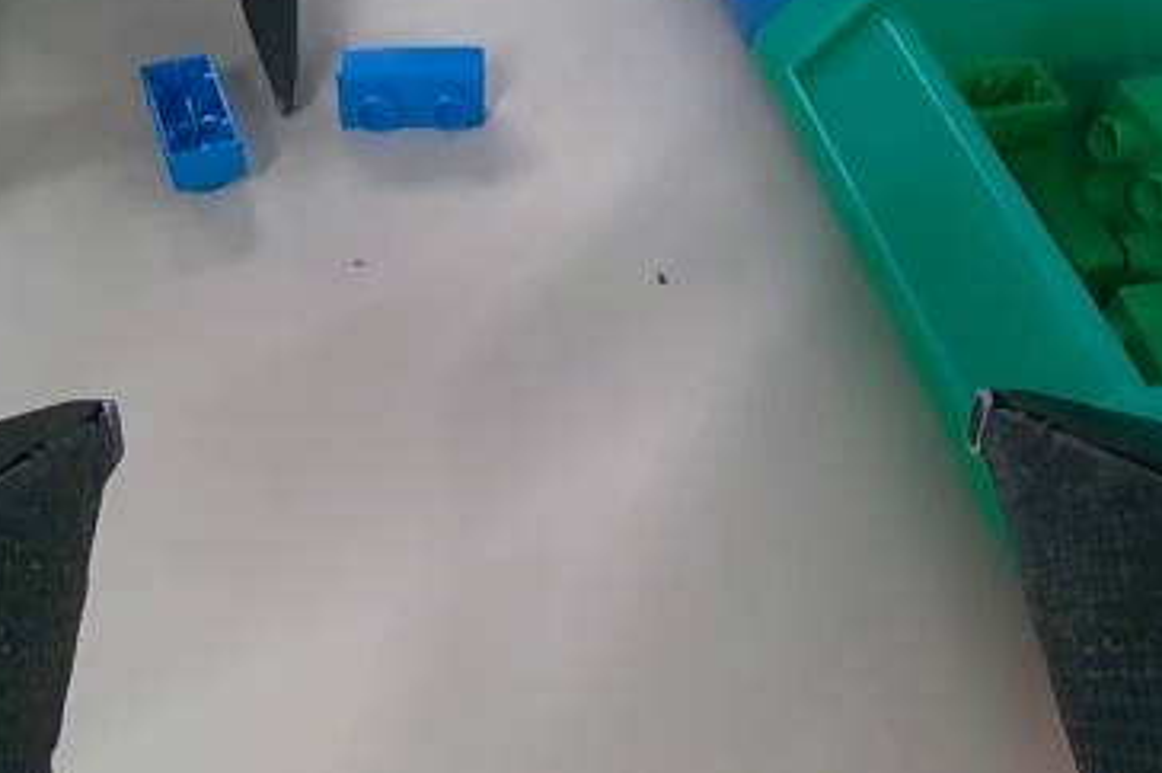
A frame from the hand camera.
(1) If the blue block at 186,97 were pushed to the right in the image, would it end up nearer the photo's centre?
Solution: yes
(2) If someone looks at this photo as it is, which side, right or left, should they search for the blue block at 186,97?
Solution: left
